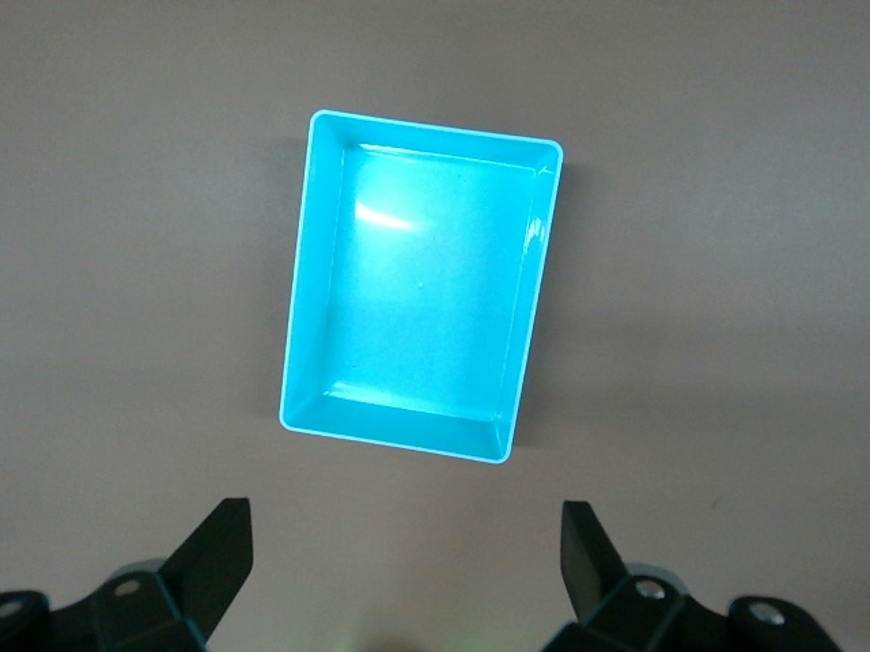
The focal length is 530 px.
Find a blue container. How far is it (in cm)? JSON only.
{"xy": [416, 313], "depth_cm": 62.0}
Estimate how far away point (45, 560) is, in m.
0.693
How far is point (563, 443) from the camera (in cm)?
63.6
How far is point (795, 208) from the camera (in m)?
0.581
